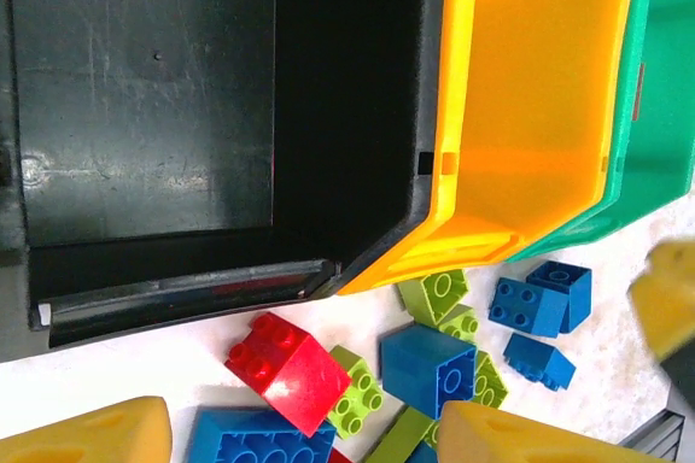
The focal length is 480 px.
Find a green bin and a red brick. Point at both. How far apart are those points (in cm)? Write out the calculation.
Green bin: pixel (665, 101), depth ≈ 28.7 cm
Red brick: pixel (285, 367), depth ≈ 19.0 cm
Gap in the image plane ≈ 26.7 cm
Depth gap = 28.7 - 19.0 = 9.7 cm
Total distance = √(gap in the image plane² + depth gap²) = √(26.7² + 9.7²) = 28.4 cm
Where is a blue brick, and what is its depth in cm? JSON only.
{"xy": [255, 457], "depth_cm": 19.9}
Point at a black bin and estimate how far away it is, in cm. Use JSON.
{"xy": [140, 101], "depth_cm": 16.6}
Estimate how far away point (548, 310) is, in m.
0.311
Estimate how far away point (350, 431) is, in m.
0.231
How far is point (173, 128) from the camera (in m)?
0.174
